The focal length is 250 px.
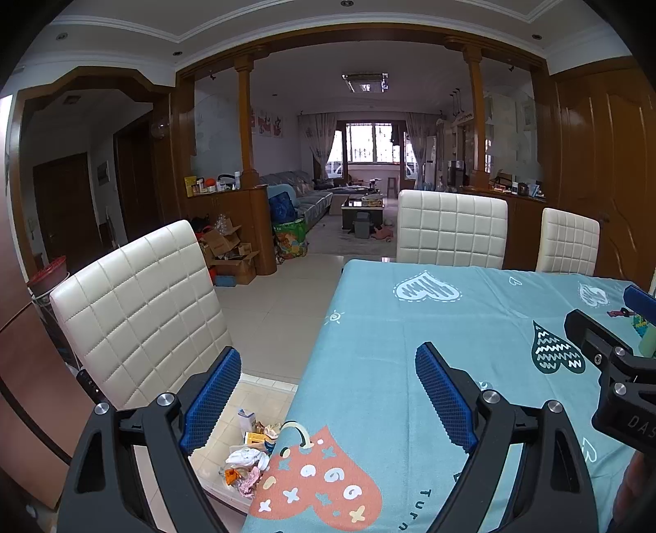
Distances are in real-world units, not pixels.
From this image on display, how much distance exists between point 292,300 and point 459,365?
175.4 cm

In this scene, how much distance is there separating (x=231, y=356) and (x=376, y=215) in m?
3.431

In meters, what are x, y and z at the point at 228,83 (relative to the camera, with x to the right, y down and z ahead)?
(-1.239, -2.414, 2.244)

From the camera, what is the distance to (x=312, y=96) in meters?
4.034

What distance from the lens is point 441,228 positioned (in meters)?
0.761

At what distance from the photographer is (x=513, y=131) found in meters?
1.835

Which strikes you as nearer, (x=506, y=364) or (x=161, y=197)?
(x=506, y=364)

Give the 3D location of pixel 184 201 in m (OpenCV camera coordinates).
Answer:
(-1.504, -0.810, 2.250)

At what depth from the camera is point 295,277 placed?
2411 mm

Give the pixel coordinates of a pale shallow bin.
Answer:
(230,490)

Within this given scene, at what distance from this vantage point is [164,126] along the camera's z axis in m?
1.826

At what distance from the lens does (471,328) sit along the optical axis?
16.86 inches

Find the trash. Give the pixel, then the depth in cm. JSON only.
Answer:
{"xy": [245, 455], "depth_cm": 44.1}

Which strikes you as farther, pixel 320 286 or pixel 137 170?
pixel 137 170

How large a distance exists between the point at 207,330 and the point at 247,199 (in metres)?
1.847

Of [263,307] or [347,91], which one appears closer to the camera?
[263,307]

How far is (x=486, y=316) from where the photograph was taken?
0.456 metres

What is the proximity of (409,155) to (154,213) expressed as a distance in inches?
204.01

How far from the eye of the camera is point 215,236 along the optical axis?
2127 millimetres
